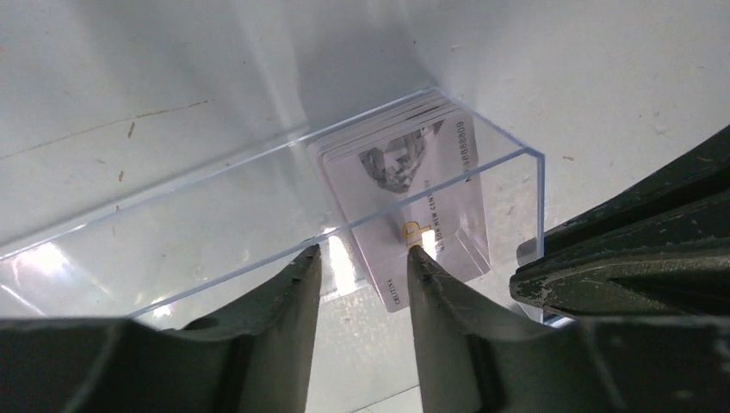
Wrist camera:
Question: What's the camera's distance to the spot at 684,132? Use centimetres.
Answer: 19.8 centimetres

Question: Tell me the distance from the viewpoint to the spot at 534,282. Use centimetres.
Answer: 12.3 centimetres

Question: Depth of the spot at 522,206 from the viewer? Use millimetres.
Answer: 195 millimetres

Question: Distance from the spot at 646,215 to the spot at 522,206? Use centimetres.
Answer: 9.4 centimetres

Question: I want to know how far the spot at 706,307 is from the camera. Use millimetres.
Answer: 95 millimetres

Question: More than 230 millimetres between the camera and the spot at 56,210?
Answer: No

